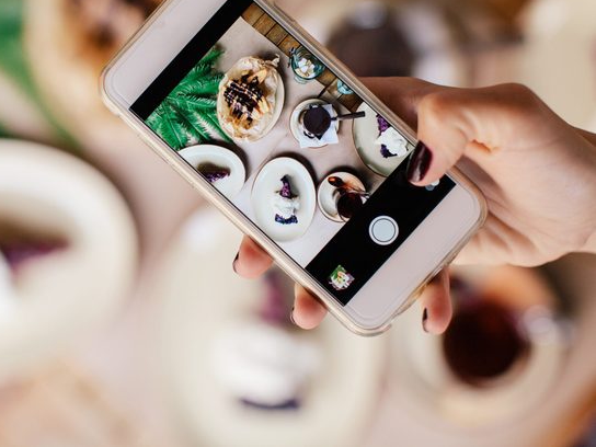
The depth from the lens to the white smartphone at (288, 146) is 37.7 cm.
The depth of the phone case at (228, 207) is 37.8 cm.
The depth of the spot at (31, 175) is 51.6 cm.
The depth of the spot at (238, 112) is 37.5 cm.
